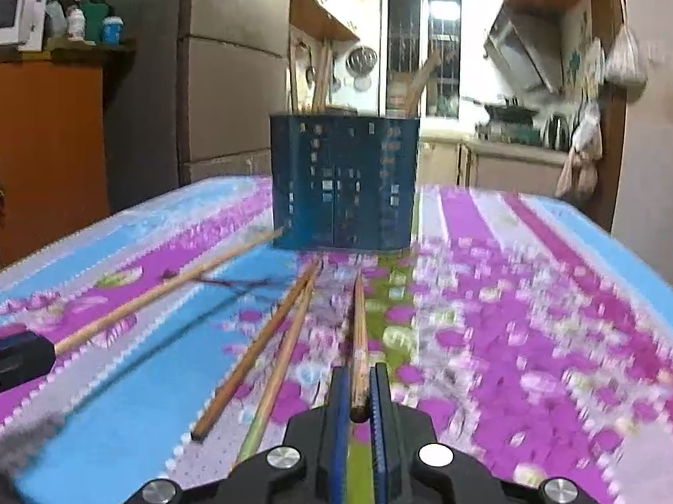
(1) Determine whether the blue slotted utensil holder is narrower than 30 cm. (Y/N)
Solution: Y
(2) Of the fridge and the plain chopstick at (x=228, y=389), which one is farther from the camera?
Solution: fridge
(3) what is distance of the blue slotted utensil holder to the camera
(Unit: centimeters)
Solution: 37.3
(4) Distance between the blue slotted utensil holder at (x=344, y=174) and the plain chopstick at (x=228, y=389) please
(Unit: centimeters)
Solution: 24.0
